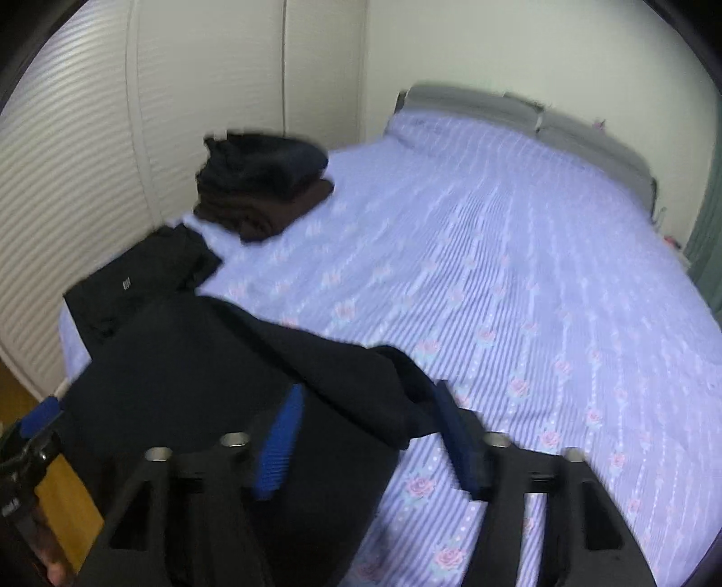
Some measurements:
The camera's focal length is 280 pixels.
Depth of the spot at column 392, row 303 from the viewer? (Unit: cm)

Around 33.1 cm.

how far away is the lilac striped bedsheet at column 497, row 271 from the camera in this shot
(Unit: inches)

I'd say 15.0 in.

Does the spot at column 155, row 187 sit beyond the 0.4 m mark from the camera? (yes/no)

Yes.

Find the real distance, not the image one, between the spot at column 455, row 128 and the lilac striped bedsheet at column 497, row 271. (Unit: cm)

The distance is about 121.0 cm.

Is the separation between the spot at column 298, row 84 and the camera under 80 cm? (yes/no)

No.

